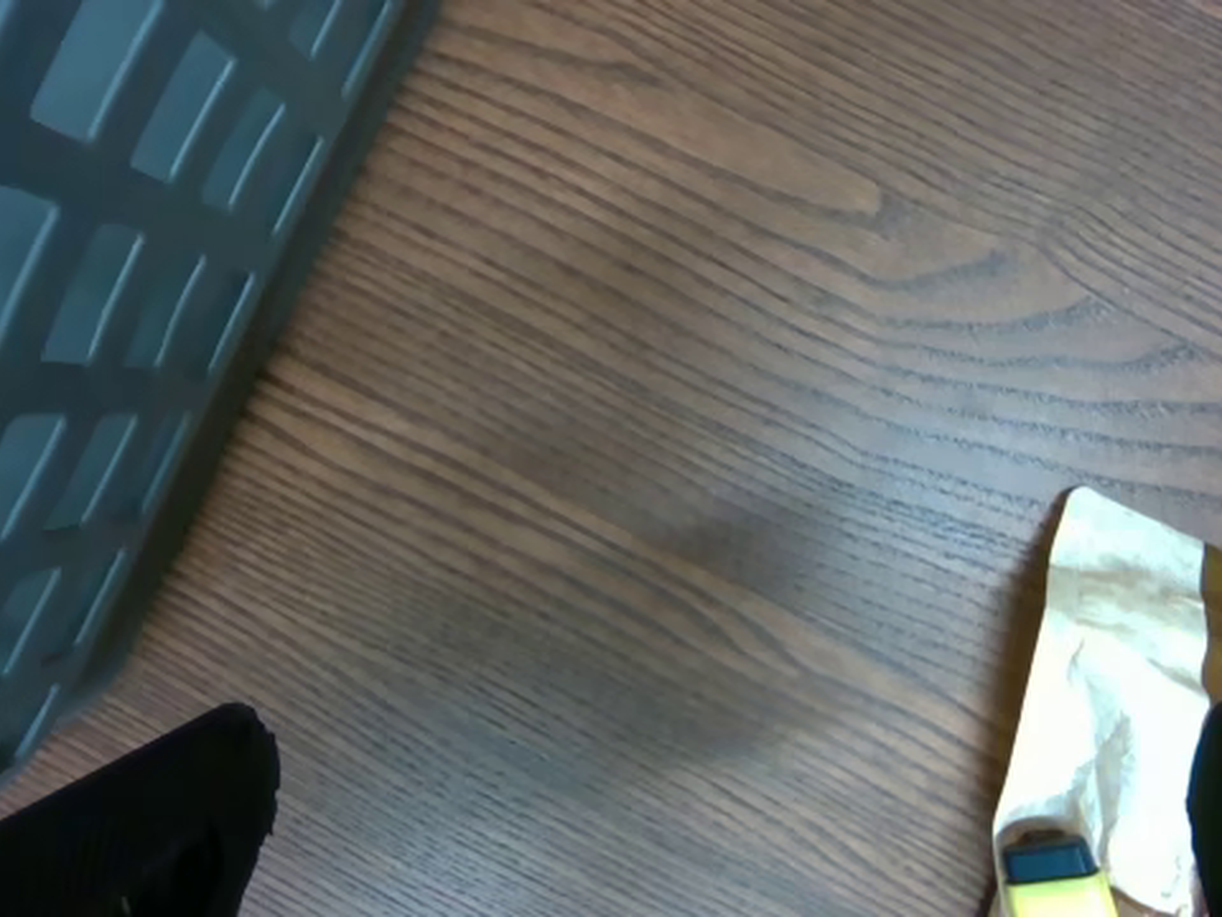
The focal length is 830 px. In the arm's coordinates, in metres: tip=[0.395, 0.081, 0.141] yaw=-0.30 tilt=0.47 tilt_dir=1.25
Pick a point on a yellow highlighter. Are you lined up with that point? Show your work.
Yellow highlighter: pixel (1045, 877)
Where the gripper would land: (709, 584)
Error right in the image ≈ 0.087 m
Error up in the image ≈ -0.071 m
Image right, in the arm's axes = (cos(yaw), sin(yaw)) = (cos(-0.30), sin(-0.30)) = (0.955, -0.296)
Image up, in the arm's axes = (-sin(yaw), cos(yaw)) = (0.296, 0.955)
Move = error right * image right + error up * image up = 0.087 * (0.955, -0.296) + (-0.071) * (0.296, 0.955) = (0.062, -0.094) m
New position = tip + move = (0.395, 0.081) + (0.062, -0.094) = (0.457, -0.013) m
Length of the move = sqrt(0.062^2 + (-0.094)^2) = 0.113 m
Lined up (within 0.02 m)? 0.113 >= 0.02, so no
